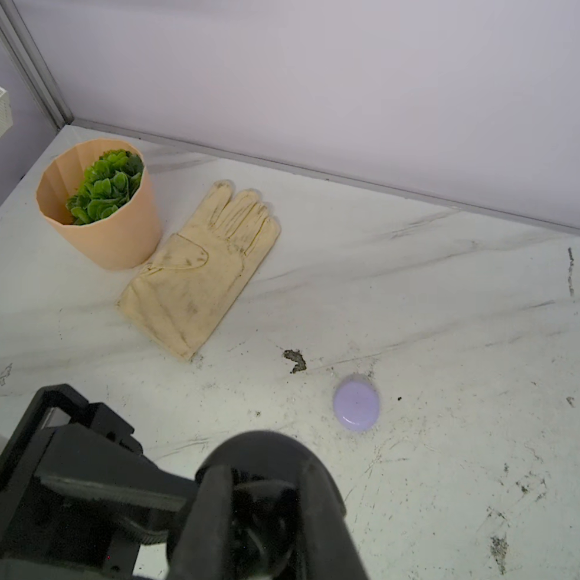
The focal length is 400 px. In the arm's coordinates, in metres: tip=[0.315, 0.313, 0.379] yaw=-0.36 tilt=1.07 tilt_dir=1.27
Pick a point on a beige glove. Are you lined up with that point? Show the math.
Beige glove: pixel (179, 296)
Spot straight below the gripper: (257, 487)
Gap right in the image: about -0.140 m
Gap up in the image: about 0.250 m
Image right, in the arm's axes = (cos(yaw), sin(yaw)) = (cos(-0.36), sin(-0.36)) = (0.936, -0.352)
Image up, in the arm's axes = (-sin(yaw), cos(yaw)) = (0.352, 0.936)
Move = gap right * image right + gap up * image up = -0.140 * (0.936, -0.352) + 0.250 * (0.352, 0.936) = (-0.043, 0.283) m
New position = tip + move = (0.315, 0.313) + (-0.043, 0.283) = (0.272, 0.596) m
Distance to move = sqrt((-0.043)^2 + 0.283^2) = 0.286 m
Lined up (within 0.02 m)? 0.286 >= 0.02, so no
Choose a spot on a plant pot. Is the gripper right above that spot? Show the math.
Plant pot: pixel (120, 239)
Spot straight below the gripper: (257, 487)
Gap right in the image: about -0.199 m
Gap up in the image: about 0.287 m
Image right, in the arm's axes = (cos(yaw), sin(yaw)) = (cos(-0.36), sin(-0.36)) = (0.936, -0.352)
Image up, in the arm's axes = (-sin(yaw), cos(yaw)) = (0.352, 0.936)
Move = gap right * image right + gap up * image up = -0.199 * (0.936, -0.352) + 0.287 * (0.352, 0.936) = (-0.085, 0.339) m
New position = tip + move = (0.315, 0.313) + (-0.085, 0.339) = (0.230, 0.652) m
Distance to move = sqrt((-0.085)^2 + 0.339^2) = 0.349 m
Lined up (within 0.02 m)? 0.349 >= 0.02, so no
